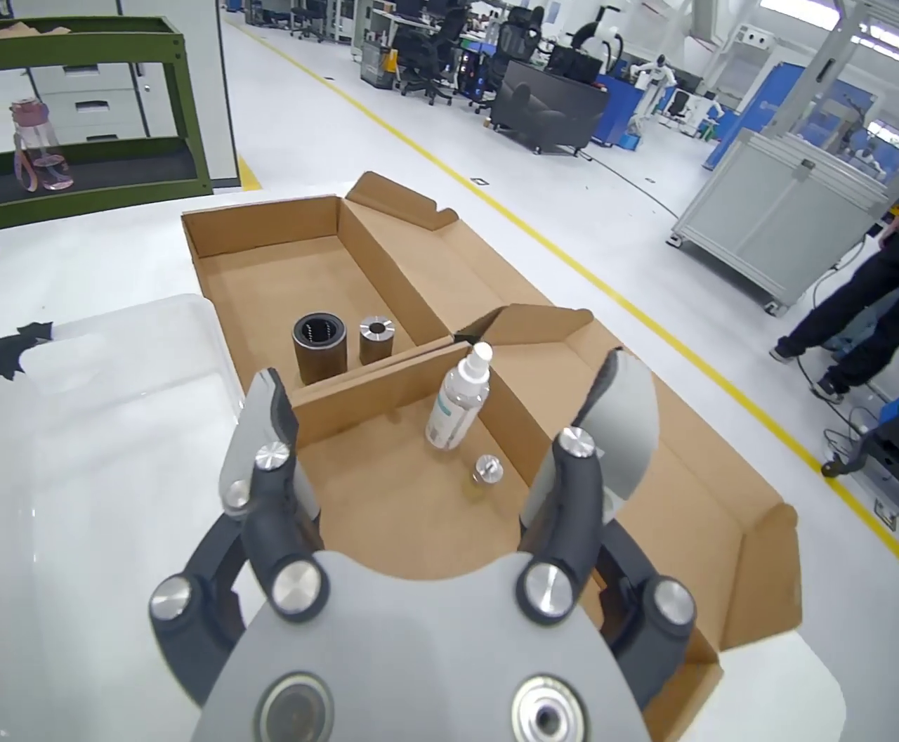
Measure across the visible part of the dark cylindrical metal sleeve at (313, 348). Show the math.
Real size ≈ 4.9 cm
Opposite edges: (295, 352), (346, 341)
Size in the image = √((346 − 295)² + (352 − 341)²) = 52 px
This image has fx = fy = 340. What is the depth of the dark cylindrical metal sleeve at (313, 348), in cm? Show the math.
Depth = focal length × real size ÷ size in the image = 340 × 4.9 ÷ 52 = 32.0 cm
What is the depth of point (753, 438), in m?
1.341
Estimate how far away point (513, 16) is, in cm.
330.3
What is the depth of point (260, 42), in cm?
415.3
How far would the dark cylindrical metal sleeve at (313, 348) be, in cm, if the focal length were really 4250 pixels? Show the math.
Depth = focal length × real size ÷ size in the image = 4250 × 4.9 ÷ 52 = 400.5 cm
